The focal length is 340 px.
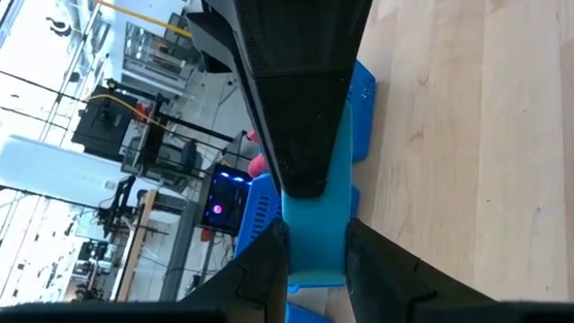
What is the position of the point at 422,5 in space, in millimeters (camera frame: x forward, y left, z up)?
(323, -130, 149)

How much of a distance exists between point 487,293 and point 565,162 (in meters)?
0.082

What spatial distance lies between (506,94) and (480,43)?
53 mm

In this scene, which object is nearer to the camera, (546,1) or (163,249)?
(546,1)

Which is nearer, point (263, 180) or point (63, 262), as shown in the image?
point (263, 180)

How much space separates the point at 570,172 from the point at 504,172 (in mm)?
33

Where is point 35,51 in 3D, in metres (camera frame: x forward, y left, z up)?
(3.415, 2.602, 1.144)

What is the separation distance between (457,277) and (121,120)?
9.669 ft

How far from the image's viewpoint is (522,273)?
176 millimetres

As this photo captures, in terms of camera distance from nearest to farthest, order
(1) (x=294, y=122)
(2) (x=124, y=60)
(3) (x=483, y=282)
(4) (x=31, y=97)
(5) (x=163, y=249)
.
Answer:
(1) (x=294, y=122) → (3) (x=483, y=282) → (5) (x=163, y=249) → (4) (x=31, y=97) → (2) (x=124, y=60)

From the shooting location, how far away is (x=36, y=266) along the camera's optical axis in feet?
9.806

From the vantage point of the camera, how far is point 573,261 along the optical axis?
0.522ft

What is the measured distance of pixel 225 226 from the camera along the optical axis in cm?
228.3

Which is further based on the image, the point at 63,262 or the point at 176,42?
the point at 176,42

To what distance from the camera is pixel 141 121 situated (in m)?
2.782

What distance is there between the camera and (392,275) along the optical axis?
2.66 inches

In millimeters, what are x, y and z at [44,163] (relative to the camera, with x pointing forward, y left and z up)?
(3130, 2315, -19)

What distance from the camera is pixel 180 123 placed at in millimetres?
3214

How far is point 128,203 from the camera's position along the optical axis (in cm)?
288.5

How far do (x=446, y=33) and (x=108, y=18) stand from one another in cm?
437.5

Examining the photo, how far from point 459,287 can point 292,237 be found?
4.9 cm

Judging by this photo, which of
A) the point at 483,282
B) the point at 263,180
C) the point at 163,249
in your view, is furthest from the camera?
the point at 163,249

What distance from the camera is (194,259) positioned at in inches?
95.61
